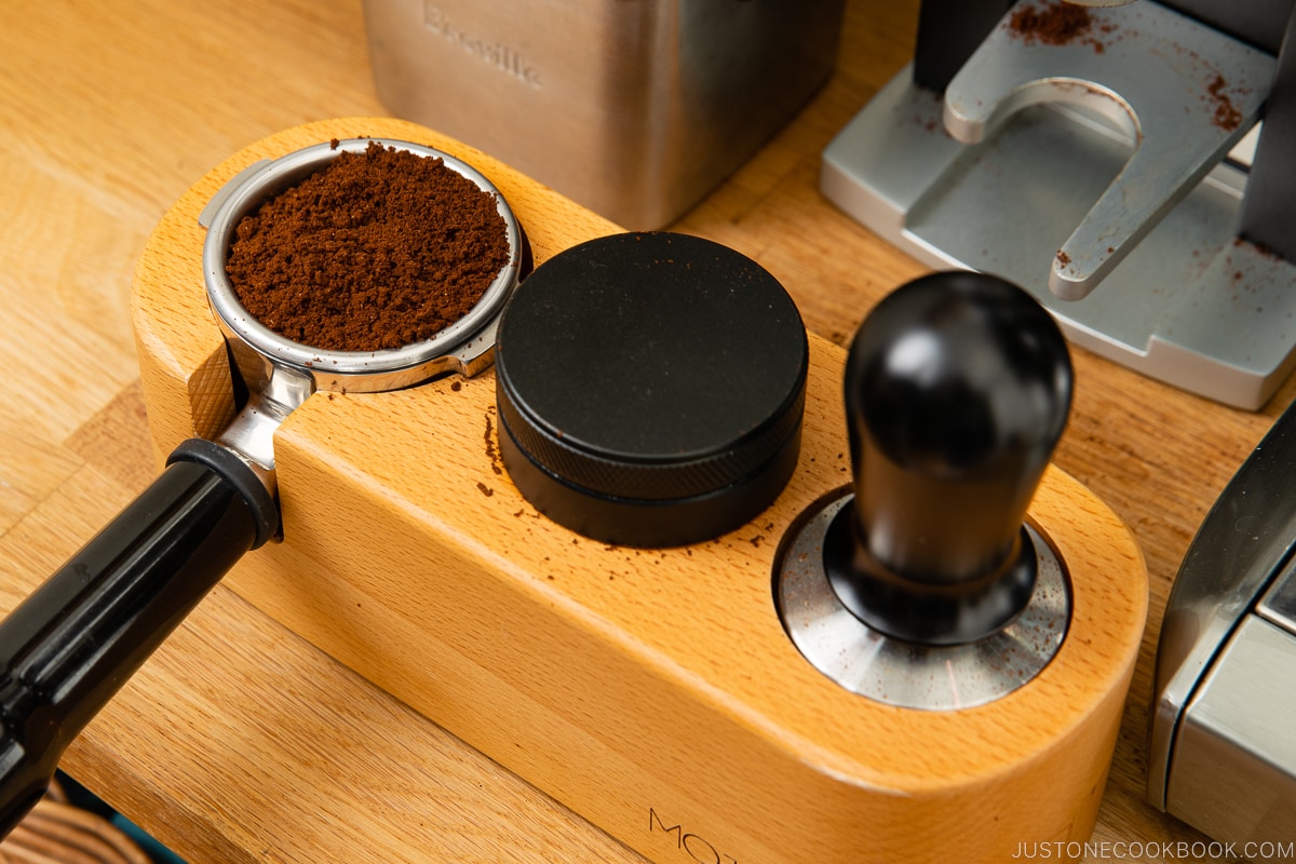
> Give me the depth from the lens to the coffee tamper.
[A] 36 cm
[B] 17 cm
A
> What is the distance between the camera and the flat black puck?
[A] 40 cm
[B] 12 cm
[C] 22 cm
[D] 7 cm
A
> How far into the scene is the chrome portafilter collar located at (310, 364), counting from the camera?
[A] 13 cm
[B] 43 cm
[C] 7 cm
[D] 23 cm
B
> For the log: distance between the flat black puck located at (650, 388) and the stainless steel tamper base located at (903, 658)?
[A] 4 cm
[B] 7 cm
B
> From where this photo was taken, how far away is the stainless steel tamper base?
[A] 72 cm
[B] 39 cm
B
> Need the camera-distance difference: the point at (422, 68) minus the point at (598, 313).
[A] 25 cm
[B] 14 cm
B
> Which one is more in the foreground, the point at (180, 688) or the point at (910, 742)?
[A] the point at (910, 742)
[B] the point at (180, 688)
A
